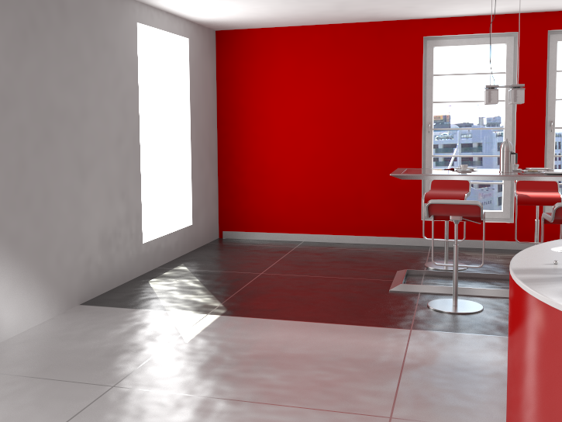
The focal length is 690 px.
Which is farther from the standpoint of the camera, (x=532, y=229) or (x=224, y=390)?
(x=532, y=229)

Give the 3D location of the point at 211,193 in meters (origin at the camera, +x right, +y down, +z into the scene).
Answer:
(-0.86, -0.21, 8.43)

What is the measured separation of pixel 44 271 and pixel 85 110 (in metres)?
1.36

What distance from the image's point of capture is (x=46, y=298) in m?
5.04

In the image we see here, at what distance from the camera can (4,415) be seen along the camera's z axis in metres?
3.39

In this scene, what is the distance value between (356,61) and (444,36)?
1017 mm

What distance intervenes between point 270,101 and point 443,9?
228 cm

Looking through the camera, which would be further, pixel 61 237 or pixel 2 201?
pixel 61 237

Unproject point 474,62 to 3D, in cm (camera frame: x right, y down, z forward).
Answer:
(218, -168, 787)

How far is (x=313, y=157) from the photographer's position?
832 cm

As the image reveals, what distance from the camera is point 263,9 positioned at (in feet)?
22.9

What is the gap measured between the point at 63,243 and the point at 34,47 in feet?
4.90

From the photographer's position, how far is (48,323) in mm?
4958

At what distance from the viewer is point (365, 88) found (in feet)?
26.5

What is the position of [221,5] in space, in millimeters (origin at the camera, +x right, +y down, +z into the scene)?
(-584, -2015, 6650)

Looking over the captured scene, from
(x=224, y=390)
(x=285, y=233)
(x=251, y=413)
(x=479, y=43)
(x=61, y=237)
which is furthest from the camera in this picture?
(x=285, y=233)

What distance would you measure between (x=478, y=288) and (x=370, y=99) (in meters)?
3.02

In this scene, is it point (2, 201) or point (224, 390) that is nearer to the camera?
point (224, 390)

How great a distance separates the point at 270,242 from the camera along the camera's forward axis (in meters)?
8.40

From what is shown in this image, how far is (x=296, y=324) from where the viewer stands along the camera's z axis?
16.3 feet

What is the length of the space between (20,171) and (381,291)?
122 inches

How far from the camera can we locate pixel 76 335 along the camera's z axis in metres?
4.68

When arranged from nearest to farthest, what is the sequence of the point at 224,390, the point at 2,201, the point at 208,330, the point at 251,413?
the point at 251,413 → the point at 224,390 → the point at 2,201 → the point at 208,330
